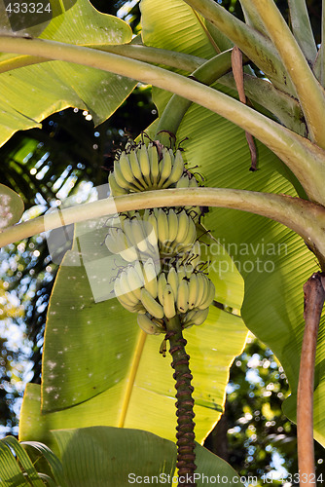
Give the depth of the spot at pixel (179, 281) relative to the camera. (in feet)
7.4
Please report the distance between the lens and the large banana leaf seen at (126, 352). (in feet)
9.4
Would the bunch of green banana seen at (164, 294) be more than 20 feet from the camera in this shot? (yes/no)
No
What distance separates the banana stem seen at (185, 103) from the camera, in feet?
7.9
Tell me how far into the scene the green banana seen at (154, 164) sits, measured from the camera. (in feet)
7.7
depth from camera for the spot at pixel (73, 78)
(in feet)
10.0
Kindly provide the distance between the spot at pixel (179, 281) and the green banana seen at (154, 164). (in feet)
1.2
